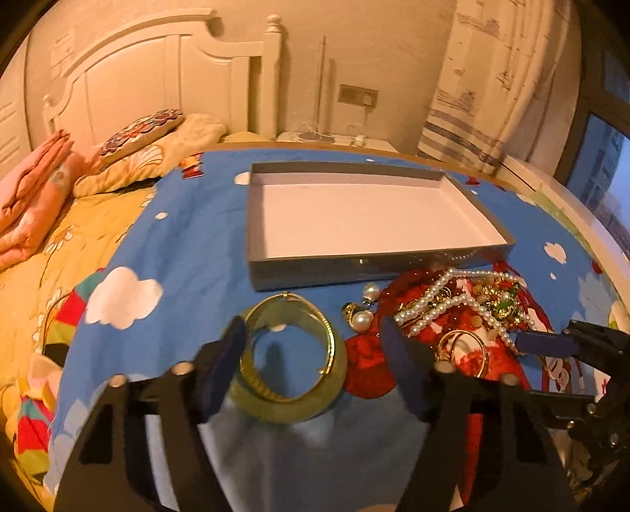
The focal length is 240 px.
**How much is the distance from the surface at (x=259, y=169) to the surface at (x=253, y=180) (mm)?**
21 mm.

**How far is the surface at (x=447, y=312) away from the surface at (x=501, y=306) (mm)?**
60 mm.

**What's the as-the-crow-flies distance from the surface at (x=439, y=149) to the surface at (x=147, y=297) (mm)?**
948 mm.

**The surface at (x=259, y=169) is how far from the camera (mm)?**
279 mm.

